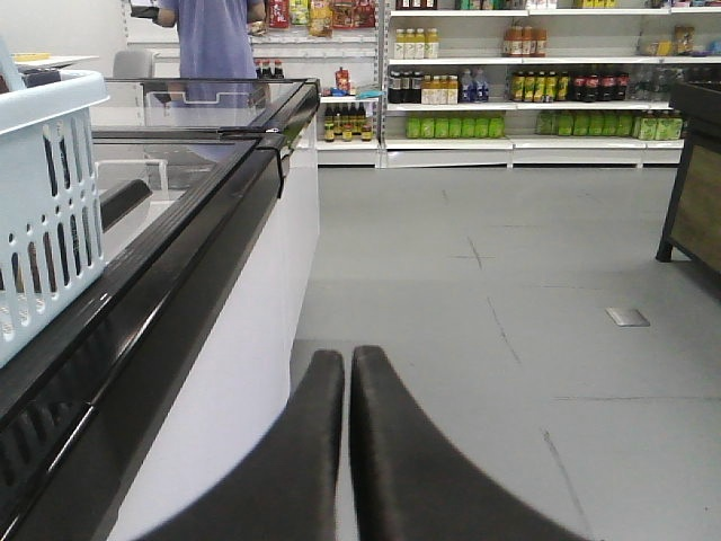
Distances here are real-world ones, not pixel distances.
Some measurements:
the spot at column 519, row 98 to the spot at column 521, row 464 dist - 3.15 meters
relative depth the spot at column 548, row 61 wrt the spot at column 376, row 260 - 1.28 meters
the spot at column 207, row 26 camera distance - 2.65 meters
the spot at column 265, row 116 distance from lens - 1.12 meters
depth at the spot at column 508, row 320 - 2.03 meters
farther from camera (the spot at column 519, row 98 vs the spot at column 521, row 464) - the spot at column 519, row 98
